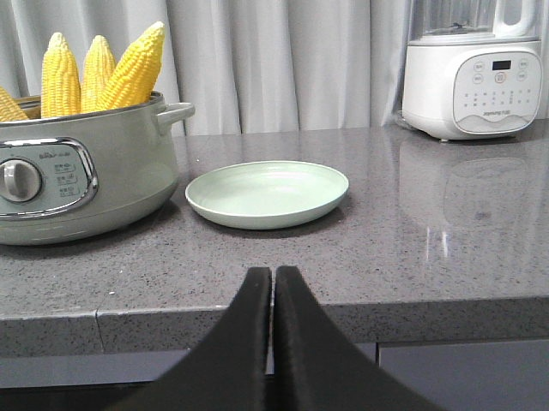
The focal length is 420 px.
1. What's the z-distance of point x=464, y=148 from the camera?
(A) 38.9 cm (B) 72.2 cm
B
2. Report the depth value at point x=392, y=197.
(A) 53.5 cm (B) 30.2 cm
A
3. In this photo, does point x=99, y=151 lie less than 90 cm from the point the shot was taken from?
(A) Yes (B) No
A
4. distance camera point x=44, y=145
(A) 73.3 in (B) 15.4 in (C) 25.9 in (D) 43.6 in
B
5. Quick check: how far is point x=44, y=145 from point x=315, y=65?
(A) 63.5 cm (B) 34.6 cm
A
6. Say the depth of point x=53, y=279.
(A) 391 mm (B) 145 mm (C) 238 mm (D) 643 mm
A
